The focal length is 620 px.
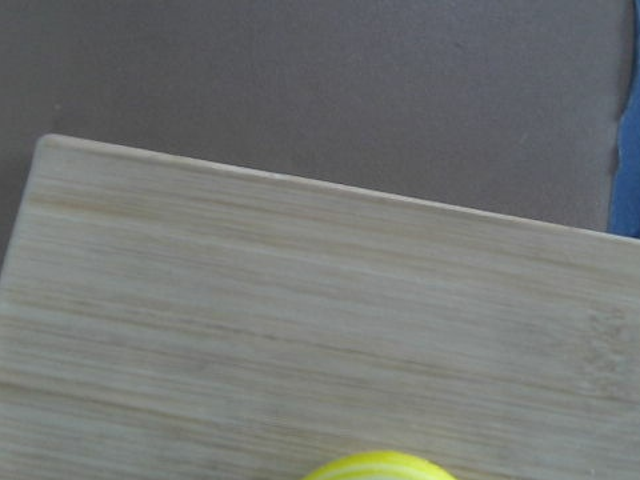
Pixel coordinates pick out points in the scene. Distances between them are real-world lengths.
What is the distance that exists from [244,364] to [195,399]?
0.58 inches

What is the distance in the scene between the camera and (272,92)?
18.3 cm

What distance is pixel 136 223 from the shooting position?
0.161m

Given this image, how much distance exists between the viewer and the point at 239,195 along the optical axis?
16.2cm

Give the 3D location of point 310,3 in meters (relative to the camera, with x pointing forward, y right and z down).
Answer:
(0.188, -0.003, -0.073)

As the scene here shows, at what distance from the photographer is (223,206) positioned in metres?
0.162

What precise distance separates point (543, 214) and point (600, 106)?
0.038 metres

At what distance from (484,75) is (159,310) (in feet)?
0.382

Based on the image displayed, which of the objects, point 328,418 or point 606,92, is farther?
point 606,92

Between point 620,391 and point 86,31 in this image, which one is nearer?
point 620,391

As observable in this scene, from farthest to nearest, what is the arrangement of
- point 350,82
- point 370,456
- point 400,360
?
point 350,82
point 400,360
point 370,456

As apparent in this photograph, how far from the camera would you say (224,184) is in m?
0.163

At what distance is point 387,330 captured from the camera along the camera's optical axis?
0.158 meters

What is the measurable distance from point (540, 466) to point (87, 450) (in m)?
0.112

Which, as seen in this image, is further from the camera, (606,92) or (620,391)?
(606,92)

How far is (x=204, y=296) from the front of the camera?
0.158m

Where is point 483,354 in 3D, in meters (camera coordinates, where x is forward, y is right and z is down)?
(0.158, 0.042, 0.029)

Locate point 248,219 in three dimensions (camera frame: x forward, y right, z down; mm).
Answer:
(161, -19, -5)

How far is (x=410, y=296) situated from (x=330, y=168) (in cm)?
4.6

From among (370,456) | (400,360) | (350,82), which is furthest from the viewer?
(350,82)

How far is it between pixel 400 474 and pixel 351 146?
9.2 cm

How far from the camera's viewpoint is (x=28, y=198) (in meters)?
0.162

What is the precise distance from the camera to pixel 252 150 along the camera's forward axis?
0.593 feet
